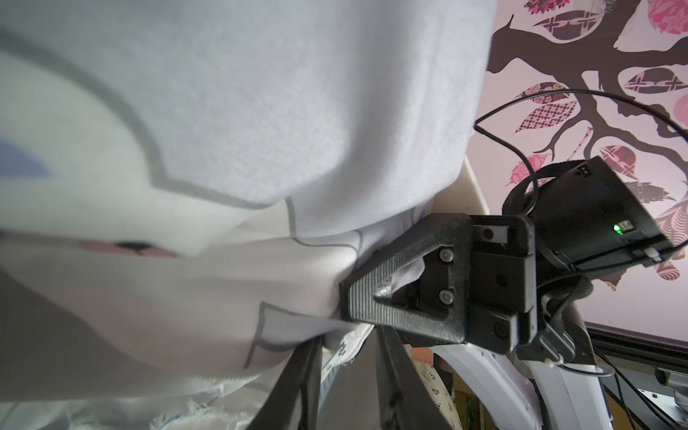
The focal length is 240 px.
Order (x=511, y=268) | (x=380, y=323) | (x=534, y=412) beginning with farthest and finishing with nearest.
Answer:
1. (x=534, y=412)
2. (x=511, y=268)
3. (x=380, y=323)

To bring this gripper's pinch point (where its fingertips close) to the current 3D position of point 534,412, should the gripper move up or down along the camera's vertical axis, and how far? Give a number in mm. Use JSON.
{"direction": "down", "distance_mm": 179}

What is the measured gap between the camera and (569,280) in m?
0.179

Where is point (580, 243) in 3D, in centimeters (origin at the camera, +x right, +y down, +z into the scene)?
(15.9, 2.1, 16.2)

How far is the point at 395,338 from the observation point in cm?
8.4

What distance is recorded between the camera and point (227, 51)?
43 millimetres

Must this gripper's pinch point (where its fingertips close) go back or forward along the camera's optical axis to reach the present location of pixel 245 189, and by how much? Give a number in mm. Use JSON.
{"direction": "back", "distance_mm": 44}

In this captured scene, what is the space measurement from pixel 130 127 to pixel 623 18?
602 millimetres

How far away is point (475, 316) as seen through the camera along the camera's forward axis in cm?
13.5

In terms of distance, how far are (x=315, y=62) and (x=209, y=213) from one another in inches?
1.43

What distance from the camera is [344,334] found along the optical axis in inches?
4.04

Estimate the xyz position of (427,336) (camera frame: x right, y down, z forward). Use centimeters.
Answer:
(4.2, 6.1, 12.3)

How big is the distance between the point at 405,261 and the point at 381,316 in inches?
1.06

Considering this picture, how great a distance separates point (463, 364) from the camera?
274 mm

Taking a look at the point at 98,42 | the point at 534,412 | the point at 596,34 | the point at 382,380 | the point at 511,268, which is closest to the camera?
the point at 98,42

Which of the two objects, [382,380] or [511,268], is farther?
[511,268]

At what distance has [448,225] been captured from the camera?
0.131 meters

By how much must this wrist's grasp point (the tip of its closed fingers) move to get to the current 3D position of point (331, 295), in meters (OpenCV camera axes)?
(-0.006, -0.017, 0.005)

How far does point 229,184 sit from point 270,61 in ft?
0.079

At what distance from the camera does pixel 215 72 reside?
44 millimetres

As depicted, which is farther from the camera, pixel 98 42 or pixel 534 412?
pixel 534 412

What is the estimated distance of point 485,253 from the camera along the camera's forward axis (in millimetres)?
138

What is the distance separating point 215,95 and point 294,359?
0.230ft

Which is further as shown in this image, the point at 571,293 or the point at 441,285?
the point at 571,293

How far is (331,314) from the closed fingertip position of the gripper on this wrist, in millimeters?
12

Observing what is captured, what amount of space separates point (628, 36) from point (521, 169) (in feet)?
0.713

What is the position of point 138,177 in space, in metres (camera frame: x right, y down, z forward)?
(-0.038, -0.006, 0.044)
